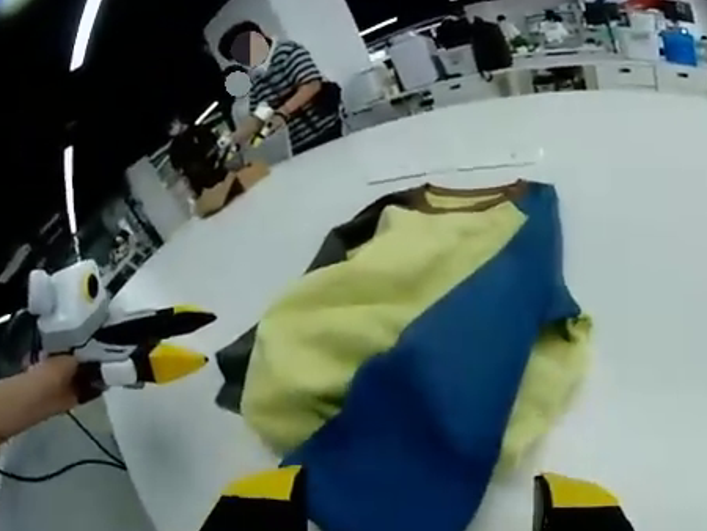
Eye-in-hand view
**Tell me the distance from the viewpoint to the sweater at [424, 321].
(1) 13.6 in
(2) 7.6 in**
(2) 7.6 in

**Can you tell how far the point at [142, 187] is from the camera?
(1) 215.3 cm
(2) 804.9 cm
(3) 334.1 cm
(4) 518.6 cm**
(4) 518.6 cm

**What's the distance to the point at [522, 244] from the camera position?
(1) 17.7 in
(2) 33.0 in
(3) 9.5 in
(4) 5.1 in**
(3) 9.5 in

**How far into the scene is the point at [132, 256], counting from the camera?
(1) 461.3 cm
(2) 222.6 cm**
(1) 461.3 cm

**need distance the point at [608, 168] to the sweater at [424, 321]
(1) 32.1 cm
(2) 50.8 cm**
(1) 32.1 cm

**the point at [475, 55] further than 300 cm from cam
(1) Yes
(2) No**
(2) No

